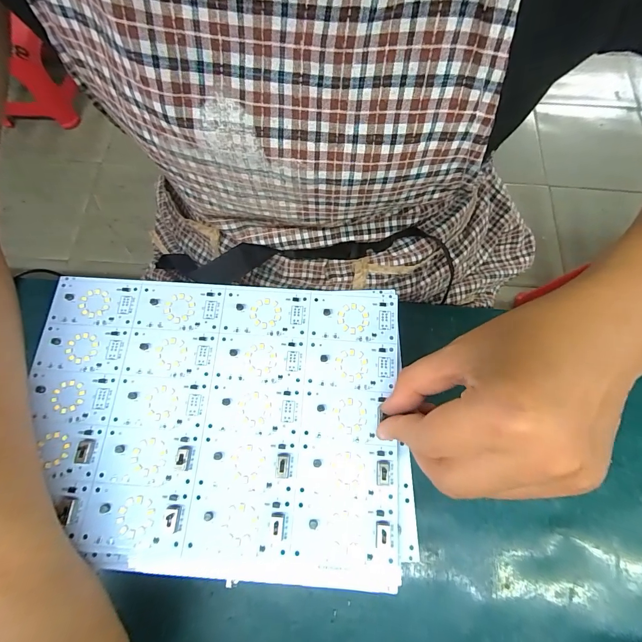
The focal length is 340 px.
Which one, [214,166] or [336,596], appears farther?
[336,596]

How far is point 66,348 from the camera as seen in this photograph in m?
0.227

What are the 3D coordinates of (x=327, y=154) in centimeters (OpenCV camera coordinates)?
(0.3, -8.1, 16.7)

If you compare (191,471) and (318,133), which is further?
(191,471)

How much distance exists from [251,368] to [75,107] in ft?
5.436

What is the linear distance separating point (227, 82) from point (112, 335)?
0.562 ft

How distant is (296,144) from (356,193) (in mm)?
41

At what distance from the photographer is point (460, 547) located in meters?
0.242

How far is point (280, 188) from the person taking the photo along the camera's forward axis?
18.6 cm

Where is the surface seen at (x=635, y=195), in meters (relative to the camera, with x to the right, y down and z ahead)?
(1.005, -0.402, 1.102)

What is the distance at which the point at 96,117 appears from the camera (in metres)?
1.348

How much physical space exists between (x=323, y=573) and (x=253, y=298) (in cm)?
17.0

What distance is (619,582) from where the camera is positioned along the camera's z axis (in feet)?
0.772

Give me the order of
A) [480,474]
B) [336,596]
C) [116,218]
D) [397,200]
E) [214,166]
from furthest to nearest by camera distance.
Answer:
[116,218]
[336,596]
[397,200]
[214,166]
[480,474]

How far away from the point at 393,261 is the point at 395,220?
0.046m

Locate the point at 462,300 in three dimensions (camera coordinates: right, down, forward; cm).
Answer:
(15.9, -2.3, 38.6)

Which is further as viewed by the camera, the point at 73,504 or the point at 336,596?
the point at 336,596

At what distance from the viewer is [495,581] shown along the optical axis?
23.6cm

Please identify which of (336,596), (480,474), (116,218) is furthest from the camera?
(116,218)

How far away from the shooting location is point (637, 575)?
23.7 centimetres

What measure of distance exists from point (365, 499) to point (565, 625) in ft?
0.562

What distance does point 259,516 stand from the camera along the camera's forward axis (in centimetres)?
19.6

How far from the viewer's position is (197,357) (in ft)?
0.742
